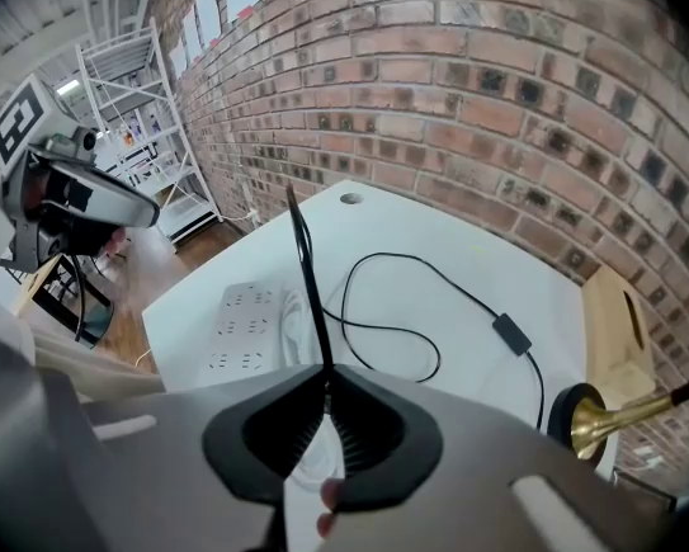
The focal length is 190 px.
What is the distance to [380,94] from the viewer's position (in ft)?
1.037

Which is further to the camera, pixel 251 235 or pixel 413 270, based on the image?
pixel 251 235

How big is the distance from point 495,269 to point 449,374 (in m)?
0.219

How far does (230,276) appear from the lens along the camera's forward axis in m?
0.299

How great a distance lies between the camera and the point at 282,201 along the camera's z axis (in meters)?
0.829

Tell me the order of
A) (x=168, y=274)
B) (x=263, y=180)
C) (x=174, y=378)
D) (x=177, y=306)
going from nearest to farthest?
1. (x=174, y=378)
2. (x=177, y=306)
3. (x=263, y=180)
4. (x=168, y=274)

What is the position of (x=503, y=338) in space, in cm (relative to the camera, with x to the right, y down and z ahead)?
(21.6, 8.5, 21.5)

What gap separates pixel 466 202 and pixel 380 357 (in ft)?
1.218

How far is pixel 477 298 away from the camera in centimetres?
26.2

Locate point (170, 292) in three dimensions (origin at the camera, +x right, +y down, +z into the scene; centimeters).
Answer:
(-31.8, 3.3, 27.3)

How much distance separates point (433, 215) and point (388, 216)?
10.6 cm

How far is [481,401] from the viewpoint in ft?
0.567

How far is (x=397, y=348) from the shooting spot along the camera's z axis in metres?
0.221

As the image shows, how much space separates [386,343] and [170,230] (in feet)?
7.158

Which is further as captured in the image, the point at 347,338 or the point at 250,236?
the point at 250,236

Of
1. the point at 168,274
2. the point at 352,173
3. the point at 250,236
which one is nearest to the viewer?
the point at 250,236

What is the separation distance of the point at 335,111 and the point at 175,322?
58.4cm

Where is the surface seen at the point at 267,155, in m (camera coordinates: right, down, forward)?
(-0.319, -0.506, 0.679)

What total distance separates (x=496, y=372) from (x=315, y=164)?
0.677 metres

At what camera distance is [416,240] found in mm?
347

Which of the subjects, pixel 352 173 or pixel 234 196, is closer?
pixel 352 173

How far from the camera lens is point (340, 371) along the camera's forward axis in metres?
0.097

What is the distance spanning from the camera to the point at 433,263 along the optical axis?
0.309m
